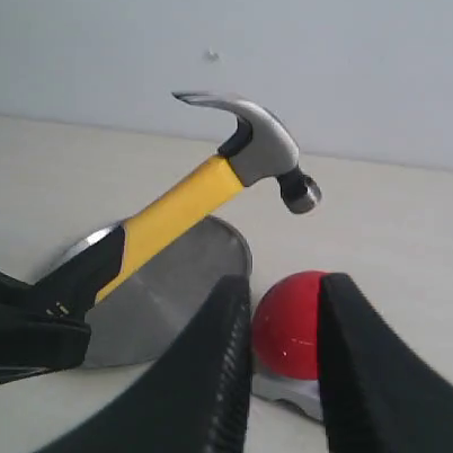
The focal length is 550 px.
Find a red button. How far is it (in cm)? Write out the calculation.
Pixel: (289, 335)
Edge pixels: (286, 402), (289, 277)
Apparent size = √((289 - 286)² + (402 - 277)²) = 125 px
True size ≈ 8.4 cm
Depth = focal length × true size / apparent size = 550 × 8.4 / 125 = 37.0 cm
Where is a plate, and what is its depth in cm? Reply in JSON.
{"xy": [162, 296], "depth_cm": 51.2}
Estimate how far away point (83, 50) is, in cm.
79.6
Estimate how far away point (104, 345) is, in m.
0.465
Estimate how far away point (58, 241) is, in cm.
61.3
